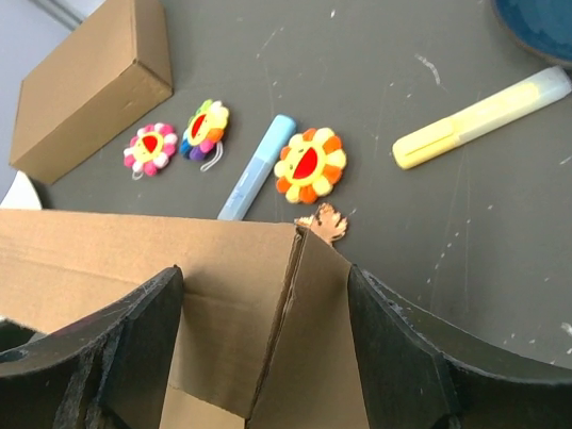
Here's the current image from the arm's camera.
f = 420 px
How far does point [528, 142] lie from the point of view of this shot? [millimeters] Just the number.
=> 281
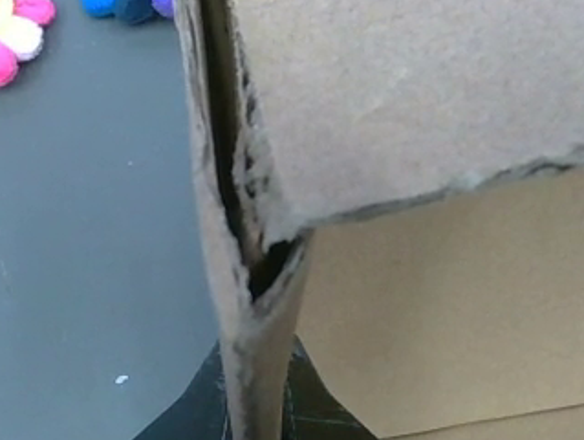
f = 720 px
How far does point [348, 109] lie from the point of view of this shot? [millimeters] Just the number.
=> 66
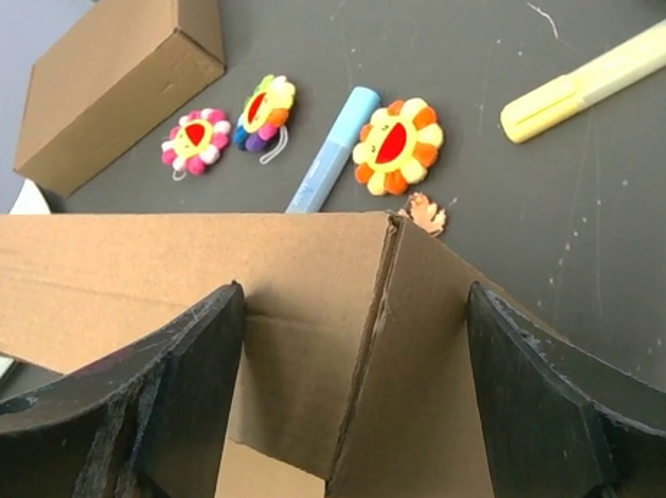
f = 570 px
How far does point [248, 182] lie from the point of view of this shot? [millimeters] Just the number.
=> 470
